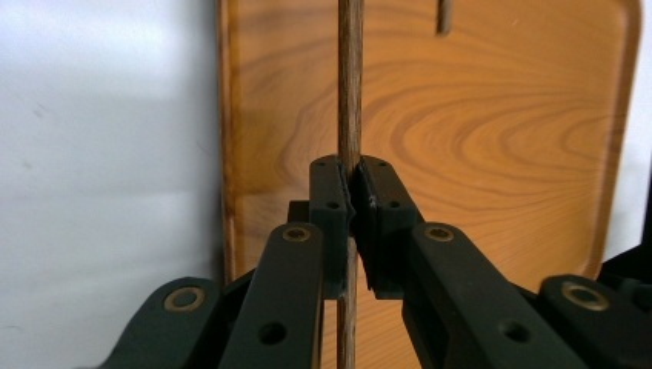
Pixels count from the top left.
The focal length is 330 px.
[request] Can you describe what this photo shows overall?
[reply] A black two-fingered gripper is holding a thin brown stick that looks like a chopstick. Beneath it is an orange-brown tray with a wood-grain pattern, resting on a pale surface. The end of another thin stick shows near the top of the photo.
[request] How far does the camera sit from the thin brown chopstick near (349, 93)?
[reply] 91 mm
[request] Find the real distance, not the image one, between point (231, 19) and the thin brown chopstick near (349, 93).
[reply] 45 mm
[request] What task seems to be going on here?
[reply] The gripper seems to be picking up or placing a thin brown stick over a tray.
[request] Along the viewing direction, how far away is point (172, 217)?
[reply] 106 mm
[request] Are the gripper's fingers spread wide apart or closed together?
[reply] Closed together
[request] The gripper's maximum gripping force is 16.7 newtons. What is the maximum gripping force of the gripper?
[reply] The gripper's maximum gripping force is 16.7 newtons.
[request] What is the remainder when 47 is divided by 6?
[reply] 5
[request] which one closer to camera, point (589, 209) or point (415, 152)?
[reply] point (415, 152)
